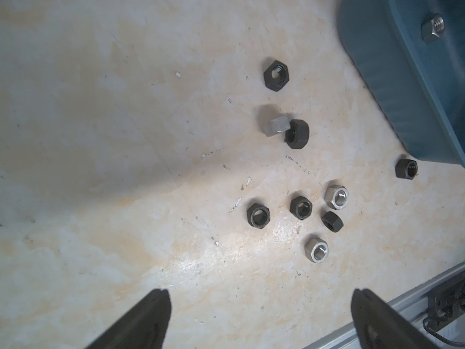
Sorting by position in the frame with the lowest in the image listed first, which of the silver nut at (337, 193) or the black nut at (276, 75) comes first? The silver nut.
Which direction in the camera image, left or right, would you advise sending the gripper so it ends up nearer the silver nut at (337, 193)? Right.
If you scatter-plot the objects' pixel coordinates on matplotlib's default y-up axes without inverting them, which of the silver nut at (337, 193) or the black nut at (276, 75) is plotted lower? The black nut.
